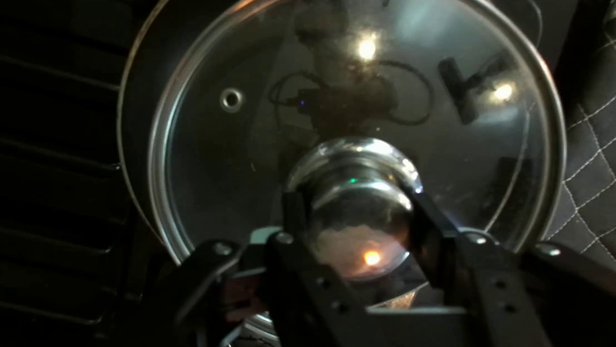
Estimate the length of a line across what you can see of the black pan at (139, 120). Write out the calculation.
Physical span ~ 19.8 cm
Edge pixels: (117, 121), (561, 105)
Apparent span = sqrt((561 - 117)**2 + (121 - 105)**2) = 444 px
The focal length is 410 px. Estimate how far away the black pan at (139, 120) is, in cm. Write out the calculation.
Depth = focal length * physical span / apparent span = 410 * 19.8 / 444 = 18.3 cm
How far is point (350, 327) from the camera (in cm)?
8.0
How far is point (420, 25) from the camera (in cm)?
16.2
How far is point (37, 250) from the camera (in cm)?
29.5
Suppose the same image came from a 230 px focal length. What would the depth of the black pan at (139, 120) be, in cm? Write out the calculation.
Depth = focal length * physical span / apparent span = 230 * 19.8 / 444 = 10.3 cm
